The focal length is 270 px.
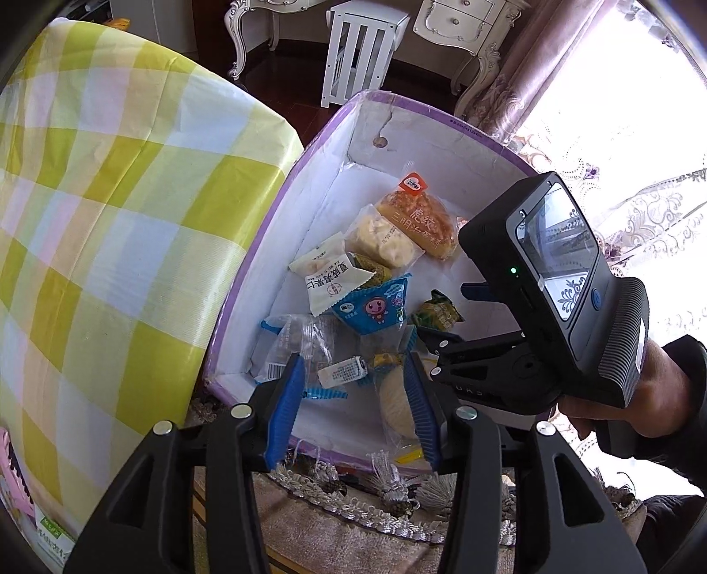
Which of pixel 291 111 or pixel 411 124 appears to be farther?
pixel 291 111

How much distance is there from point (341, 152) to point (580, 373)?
0.300 metres

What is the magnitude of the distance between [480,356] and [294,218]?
18.4cm

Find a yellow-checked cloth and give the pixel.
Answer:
[111, 221]

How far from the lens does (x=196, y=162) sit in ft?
0.456

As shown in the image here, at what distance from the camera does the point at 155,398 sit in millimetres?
100

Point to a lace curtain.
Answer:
(640, 185)

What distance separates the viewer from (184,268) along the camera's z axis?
12.1 centimetres

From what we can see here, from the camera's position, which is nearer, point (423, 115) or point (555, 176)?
point (555, 176)

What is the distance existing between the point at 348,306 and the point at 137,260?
0.167m

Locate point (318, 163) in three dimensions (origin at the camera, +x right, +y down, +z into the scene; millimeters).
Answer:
(-32, -115, 220)

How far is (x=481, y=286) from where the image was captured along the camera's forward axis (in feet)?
0.755

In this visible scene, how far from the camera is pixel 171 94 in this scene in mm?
120

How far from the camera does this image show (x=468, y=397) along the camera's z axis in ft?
0.452

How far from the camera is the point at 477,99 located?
2.895ft

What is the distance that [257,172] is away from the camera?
14.6 cm

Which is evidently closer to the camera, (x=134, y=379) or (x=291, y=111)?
(x=134, y=379)

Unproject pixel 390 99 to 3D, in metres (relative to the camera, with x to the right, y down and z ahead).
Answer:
(0.038, -0.205, 0.232)

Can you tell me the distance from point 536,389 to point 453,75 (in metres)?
1.753
